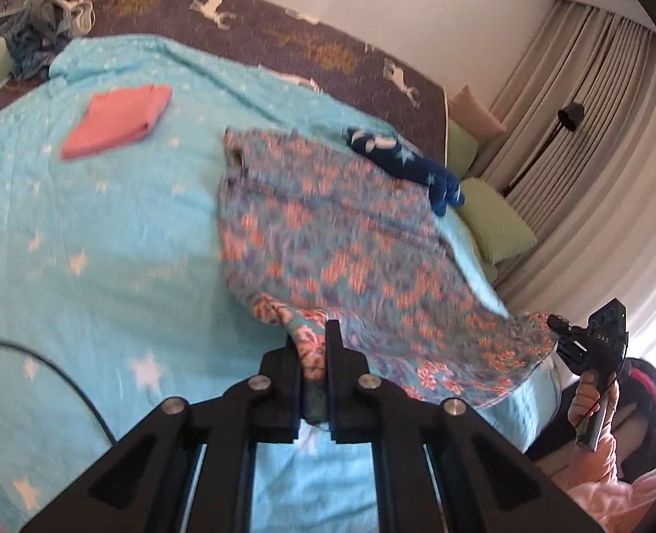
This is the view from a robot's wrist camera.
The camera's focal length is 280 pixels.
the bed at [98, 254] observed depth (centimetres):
17.4
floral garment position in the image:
[325, 240]
